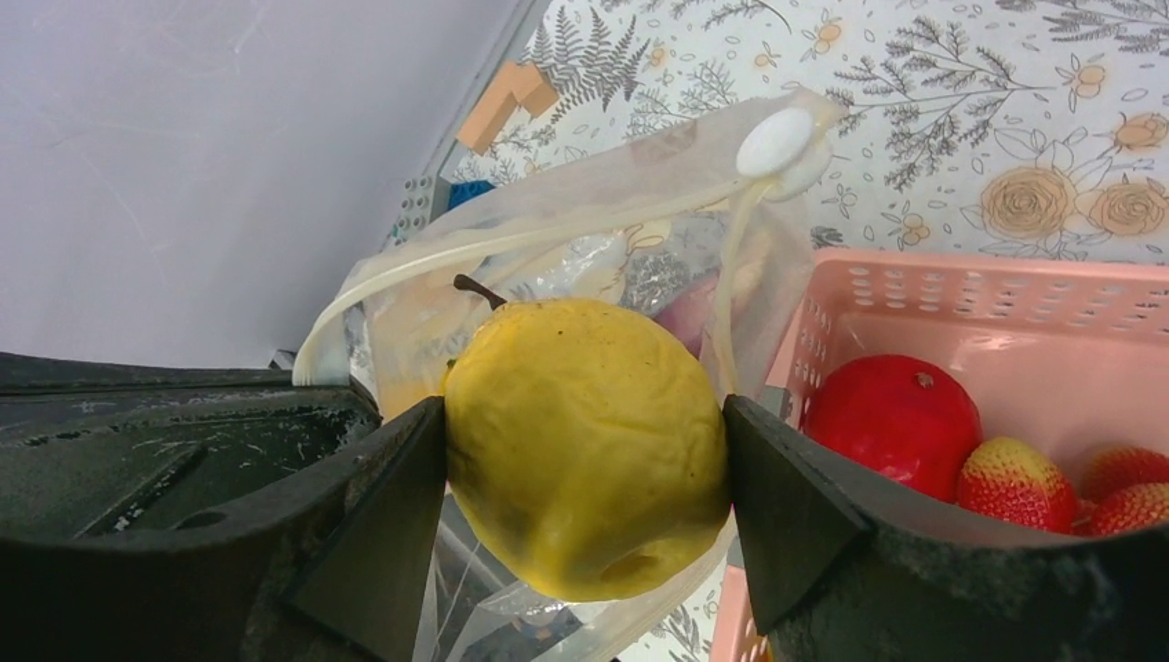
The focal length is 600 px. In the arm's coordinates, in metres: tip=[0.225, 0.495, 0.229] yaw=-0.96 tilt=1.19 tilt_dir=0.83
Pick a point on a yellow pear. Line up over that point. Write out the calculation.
Yellow pear: at (586, 428)
Where the gripper would land: (587, 411)
Error right in the picture ≈ 0.015 m
Error up in the picture ≈ -0.008 m
Picture right, in the arm's axes = (cos(yaw), sin(yaw)) = (cos(-0.96), sin(-0.96)) = (0.574, -0.819)
Picture up, in the arm's axes = (-sin(yaw), cos(yaw)) = (0.819, 0.574)
Move = error right · picture right + error up · picture up = 0.015 · (0.574, -0.819) + (-0.008) · (0.819, 0.574) = (0.002, -0.017) m
Target = tip + move = (0.225, 0.495) + (0.002, -0.017) = (0.227, 0.478) m
Length of the move = √(0.002² + (-0.017)²) = 0.017 m
Lined up before the move (within 0.02 m)? 0.017 < 0.02, so yes
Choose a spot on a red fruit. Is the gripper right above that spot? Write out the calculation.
Red fruit: at (896, 414)
Where the gripper would land: (587, 411)
Error right in the picture ≈ 0.065 m
Error up in the picture ≈ 0.012 m
Picture right, in the arm's axes = (cos(yaw), sin(yaw)) = (cos(-0.96), sin(-0.96)) = (0.574, -0.819)
Picture up, in the arm's axes = (-sin(yaw), cos(yaw)) = (0.819, 0.574)
Move = error right · picture right + error up · picture up = 0.065 · (0.574, -0.819) + 0.012 · (0.819, 0.574) = (0.047, -0.046) m
Target = tip + move = (0.225, 0.495) + (0.047, -0.046) = (0.272, 0.449) m
Length of the move = √(0.047² + (-0.046)²) = 0.066 m
Lined up (within 0.02 m)? 0.066 ≥ 0.02, so no
